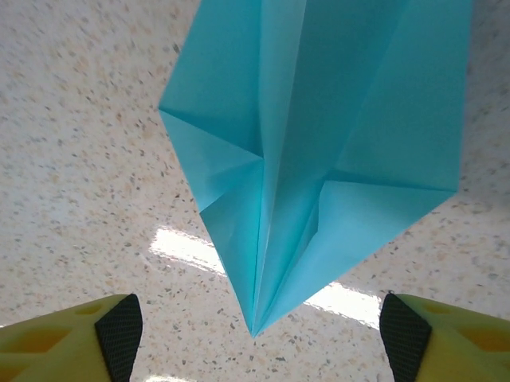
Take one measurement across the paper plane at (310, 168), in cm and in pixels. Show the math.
Real size ~ 11.7 cm
Opposite edges: (182, 168), (459, 168)
Size in pixels = 459 - 182 = 277 px
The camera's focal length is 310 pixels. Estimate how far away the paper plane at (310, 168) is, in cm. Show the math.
Depth = focal length * real size / size in pixels = 310 * 11.7 / 277 = 13.1 cm
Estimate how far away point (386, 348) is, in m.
0.091
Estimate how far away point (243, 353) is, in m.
0.189
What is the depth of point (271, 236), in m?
0.146
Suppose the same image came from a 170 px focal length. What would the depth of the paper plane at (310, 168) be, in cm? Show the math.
Depth = focal length * real size / size in pixels = 170 * 11.7 / 277 = 7.2 cm
